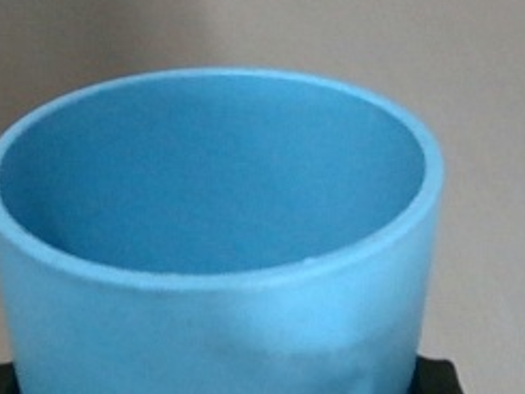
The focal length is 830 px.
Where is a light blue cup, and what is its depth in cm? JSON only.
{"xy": [211, 236], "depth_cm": 18.7}
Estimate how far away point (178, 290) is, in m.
0.115
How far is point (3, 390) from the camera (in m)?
0.142
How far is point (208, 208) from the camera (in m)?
0.185
